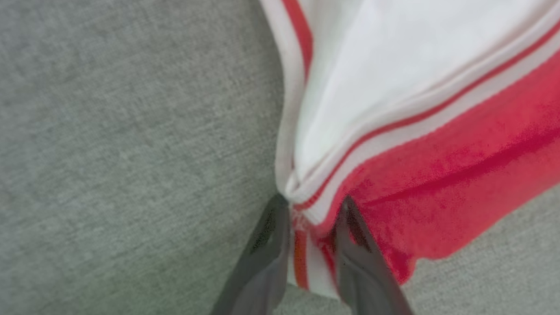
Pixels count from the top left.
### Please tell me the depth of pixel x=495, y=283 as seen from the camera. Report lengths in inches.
4.3 inches

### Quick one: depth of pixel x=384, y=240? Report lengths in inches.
3.9 inches

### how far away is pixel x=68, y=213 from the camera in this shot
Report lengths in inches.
3.4 inches

